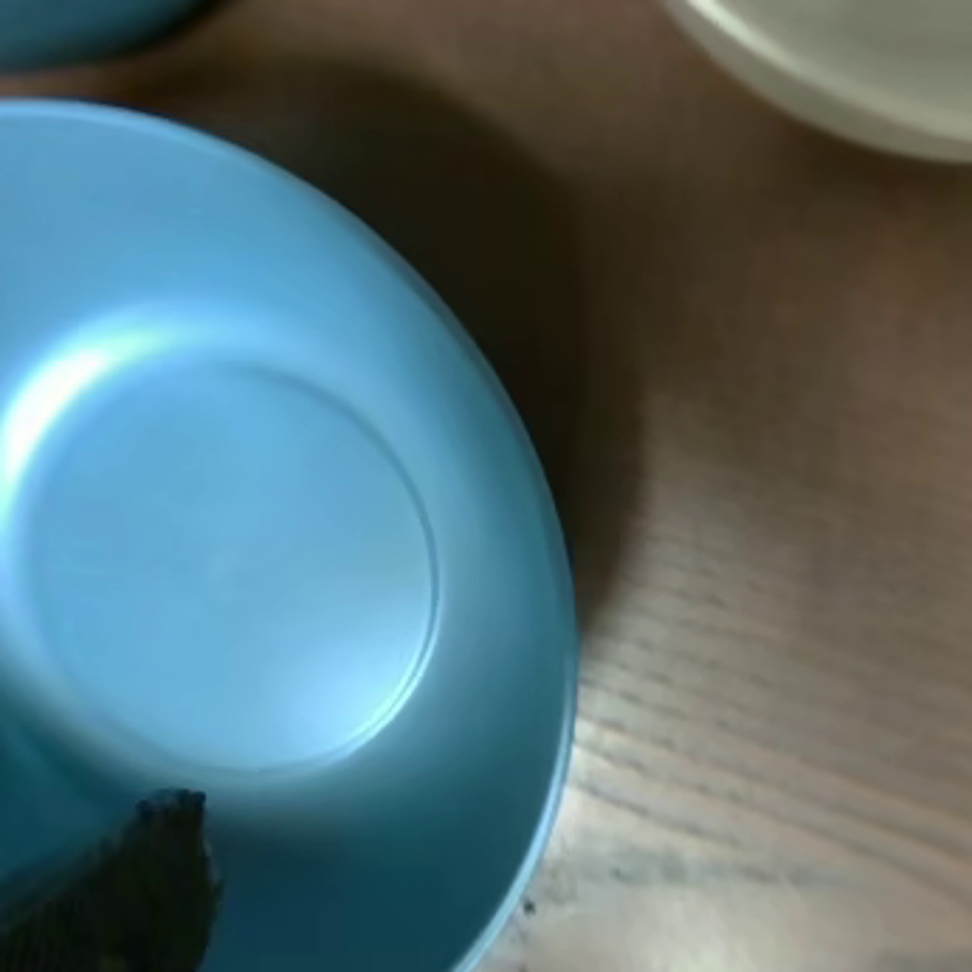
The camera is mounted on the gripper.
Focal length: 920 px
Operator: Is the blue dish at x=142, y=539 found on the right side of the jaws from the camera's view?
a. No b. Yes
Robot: a. No
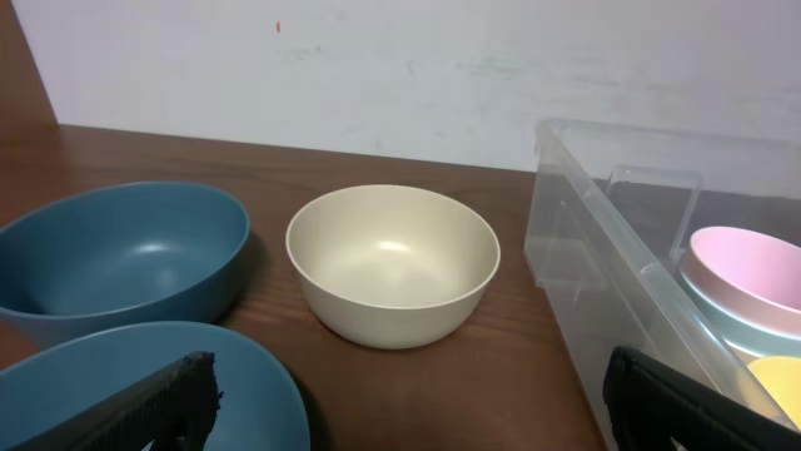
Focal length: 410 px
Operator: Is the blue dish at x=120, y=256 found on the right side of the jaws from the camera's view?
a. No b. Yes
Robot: a. No
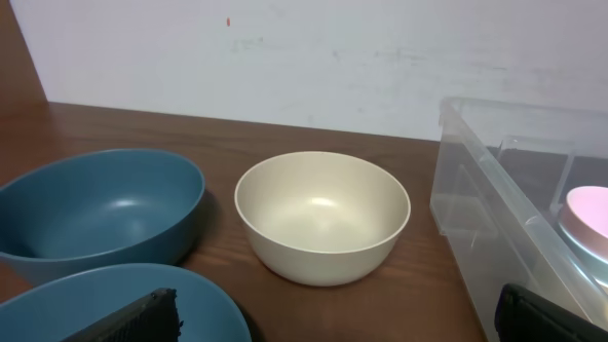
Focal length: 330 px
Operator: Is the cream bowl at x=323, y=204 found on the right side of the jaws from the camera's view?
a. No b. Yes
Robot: a. No
